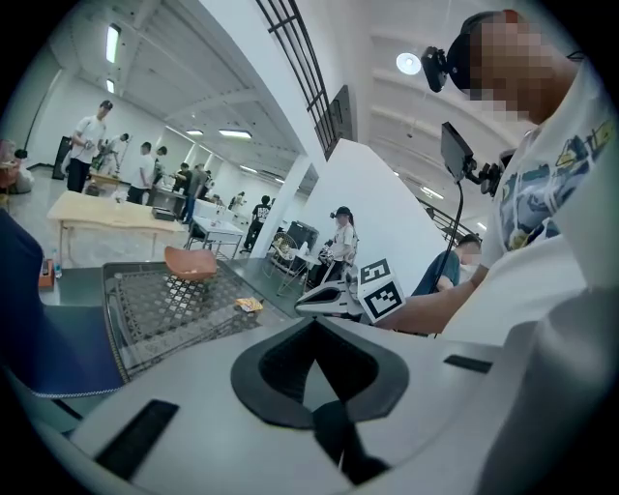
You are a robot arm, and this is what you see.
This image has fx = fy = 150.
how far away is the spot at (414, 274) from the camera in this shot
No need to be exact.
269 centimetres
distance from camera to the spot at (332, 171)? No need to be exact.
332 centimetres
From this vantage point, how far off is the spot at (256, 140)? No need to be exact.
323 centimetres
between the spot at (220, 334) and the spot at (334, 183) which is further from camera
The spot at (334, 183)
